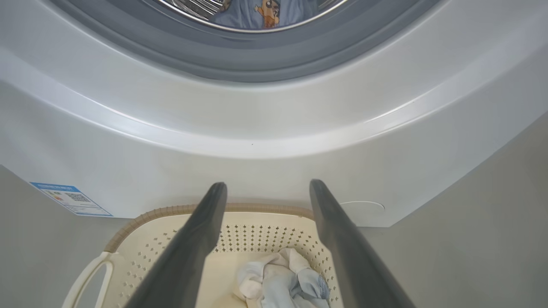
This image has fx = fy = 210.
> Depth to point <234, 51>, please. [centimetres] Tell me briefly.
18.4 centimeters, roughly.
> Say the depth of point <394, 177>. [centimetres] Tell me briefly.
That's 27.3 centimeters.
> How far away does point <81, 155> sit from the point where this was shot (centimetres)? Tell me briefly.
It's 23.8 centimeters away.
> Please give distance of point <153, 185> from point <259, 233>. [centimetres] Tell me briefly.
They're about 17.3 centimeters apart.
> Check whether point <153, 185> lies at a greater depth than point <259, 233>. Answer yes or no.
No.
